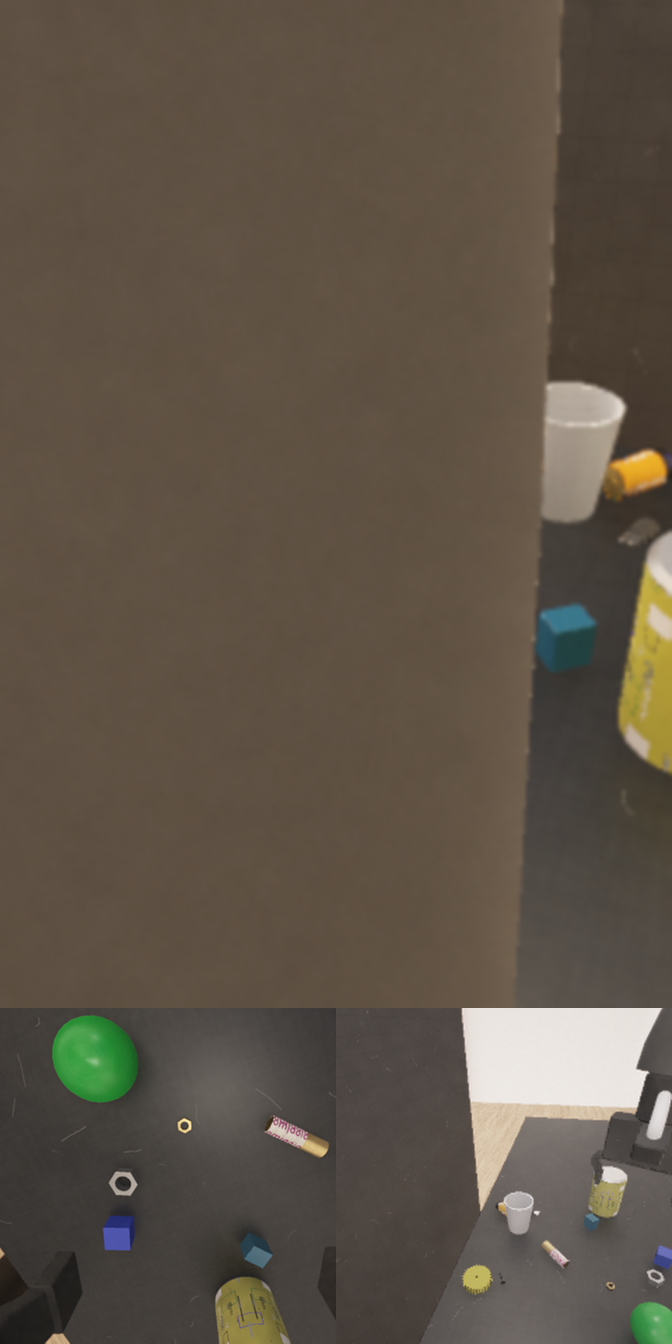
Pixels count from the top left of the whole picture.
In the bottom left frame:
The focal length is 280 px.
How much distance lies between the ball near (95, 1058) and the surface at (6, 1236), point to point in cm? Round it.
~24 cm

Depth estimate for the surface at (191, 1035), please. Report lengths in cm. Round it.
~26 cm

Could you figure out which of the ball near (95, 1058) and the block near (255, 1250) is farther away?
the block

Estimate the distance from the camera to the cube near (119, 1233). Report lengths in cm. Round it.
~31 cm

If I'm looking through this camera, how far away is the battery near (296, 1136) in cm? Round it.
~27 cm

the depth at the surface at (137, 1229) in cm? Round it.
~33 cm

Checking: how far is the can near (248, 1314) from my camera right now in cm? Round it.
~29 cm

please estimate depth for the nut near (182, 1129)
Report lengths in cm. Round it.
~29 cm

